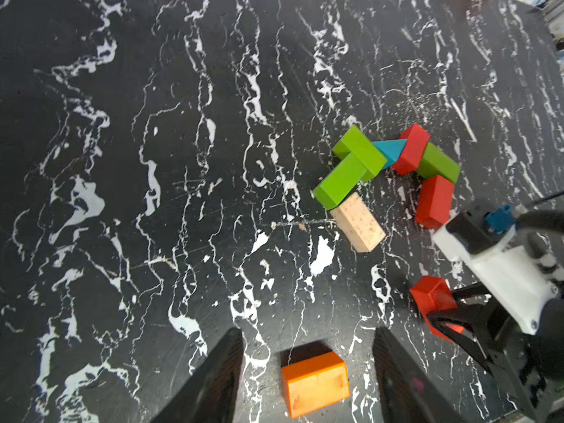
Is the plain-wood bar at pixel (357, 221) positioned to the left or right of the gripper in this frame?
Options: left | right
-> right
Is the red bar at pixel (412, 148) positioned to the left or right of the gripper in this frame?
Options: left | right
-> right
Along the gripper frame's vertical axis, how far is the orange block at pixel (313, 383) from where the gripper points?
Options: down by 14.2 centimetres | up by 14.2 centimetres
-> down by 14.2 centimetres
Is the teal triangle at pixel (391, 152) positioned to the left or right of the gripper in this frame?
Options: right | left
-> right
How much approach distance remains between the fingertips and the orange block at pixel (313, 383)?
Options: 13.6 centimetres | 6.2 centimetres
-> 6.2 centimetres
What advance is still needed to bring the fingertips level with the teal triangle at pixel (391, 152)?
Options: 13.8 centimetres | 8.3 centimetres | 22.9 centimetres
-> 22.9 centimetres
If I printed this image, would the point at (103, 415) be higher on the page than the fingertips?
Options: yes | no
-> no
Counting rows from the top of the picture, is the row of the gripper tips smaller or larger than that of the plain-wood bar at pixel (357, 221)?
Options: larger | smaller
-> larger
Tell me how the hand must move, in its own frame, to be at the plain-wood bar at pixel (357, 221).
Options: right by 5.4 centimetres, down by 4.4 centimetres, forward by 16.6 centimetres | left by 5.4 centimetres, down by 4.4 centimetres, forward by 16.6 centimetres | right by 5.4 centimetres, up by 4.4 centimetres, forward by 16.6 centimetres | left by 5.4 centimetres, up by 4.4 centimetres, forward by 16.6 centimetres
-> right by 5.4 centimetres, down by 4.4 centimetres, forward by 16.6 centimetres
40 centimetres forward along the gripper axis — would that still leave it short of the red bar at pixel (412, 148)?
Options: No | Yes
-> No
